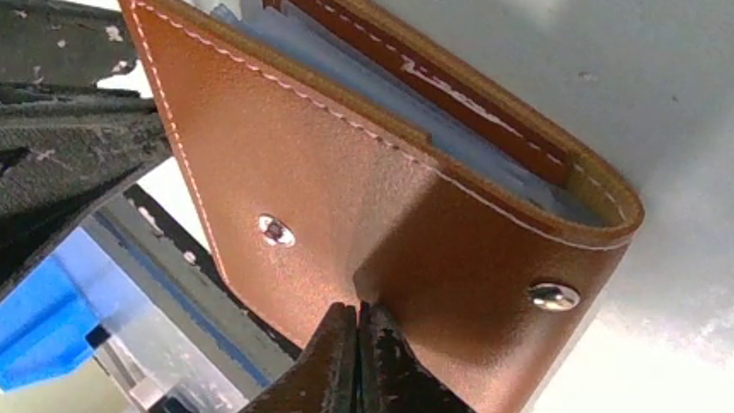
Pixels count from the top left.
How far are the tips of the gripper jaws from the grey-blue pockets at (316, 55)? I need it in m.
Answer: Around 0.058 m, I'd say.
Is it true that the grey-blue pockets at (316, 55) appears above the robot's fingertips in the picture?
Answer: Yes.
